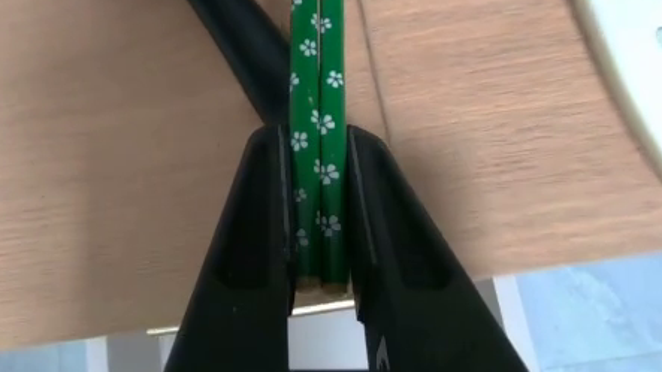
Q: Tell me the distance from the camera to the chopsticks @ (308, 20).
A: 124 millimeters
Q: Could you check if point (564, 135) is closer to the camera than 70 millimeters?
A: nope
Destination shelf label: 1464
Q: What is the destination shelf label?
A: 1464
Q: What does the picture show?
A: A black gripper holds a pair of green sticks with white flowers, like chopsticks, over a wooden surface.
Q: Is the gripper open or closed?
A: Closed on an object
